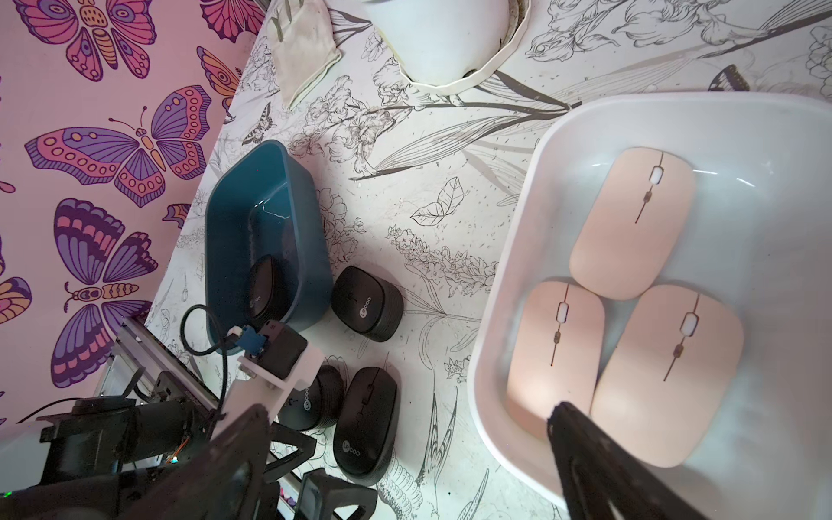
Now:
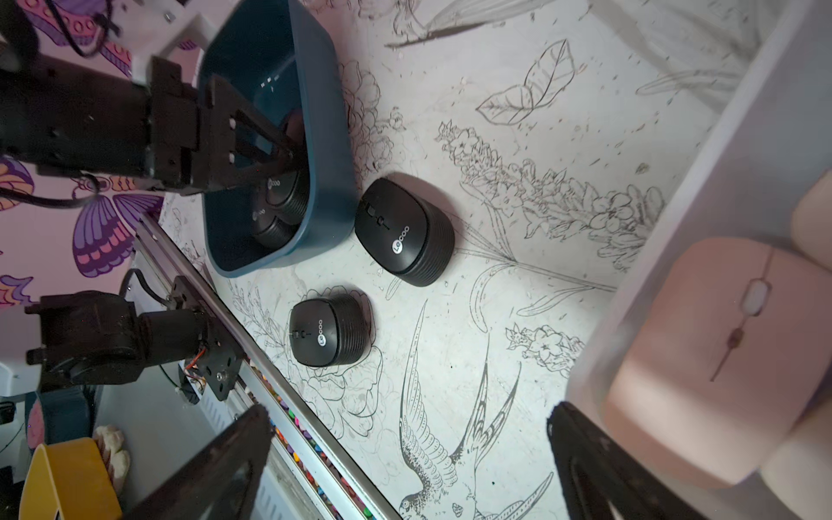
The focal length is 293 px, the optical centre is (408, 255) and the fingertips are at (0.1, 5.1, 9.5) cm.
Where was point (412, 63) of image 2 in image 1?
[367, 190]
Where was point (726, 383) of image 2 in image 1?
[558, 365]
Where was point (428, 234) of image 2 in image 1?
[384, 302]
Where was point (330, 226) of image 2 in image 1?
[313, 305]
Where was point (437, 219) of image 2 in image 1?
[390, 291]
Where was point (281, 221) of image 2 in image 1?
[272, 305]
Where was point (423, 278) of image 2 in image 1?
[383, 335]
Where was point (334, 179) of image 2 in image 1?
[316, 269]
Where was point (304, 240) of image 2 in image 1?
[293, 318]
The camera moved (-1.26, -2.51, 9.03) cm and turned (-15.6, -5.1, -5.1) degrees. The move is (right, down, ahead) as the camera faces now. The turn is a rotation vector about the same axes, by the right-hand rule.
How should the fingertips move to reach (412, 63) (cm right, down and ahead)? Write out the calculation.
In image 1: (367, 190)
Lens distortion: small, but non-square pixels can throw off triangulation
Depth ≈ 25.4 cm
Right of the camera ≈ 0.3 cm
Down from the camera ≈ -15.6 cm
Offset = (right, down, depth) − fingertips = (0.3, -15.6, 25.4) − (0.1, 5.1, 9.5) = (0.2, -20.7, 15.9) cm
If I closed now, would that point be between the fingertips? no
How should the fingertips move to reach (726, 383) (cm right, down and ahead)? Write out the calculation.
In image 1: (558, 365)
Lens distortion: small
Without the rotation = (558, 365) rotated by (15.6, 5.1, 5.1) degrees = (574, 297)
Disparity in x = 574 − 726 = -152 px
Pixels from centre = 574 − 408 = 166 px
Depth = (focal length × move right − pixels from centre × move ahead) / disparity = (293 × (-1.26) − 166 × 9.03) / (-152) = (-369.18 − 1498.98) / (-152) = -1868.16 / (-152) = 12.3 cm
Right of the camera ≈ 13.4 cm
Down from the camera ≈ 5.0 cm
Offset = (right, down, depth) − fingertips = (13.4, 5.0, 12.3) − (0.1, 5.1, 9.5) = (13.3, -0.1, 2.8) cm
If I closed now, would that point be between the fingertips? no
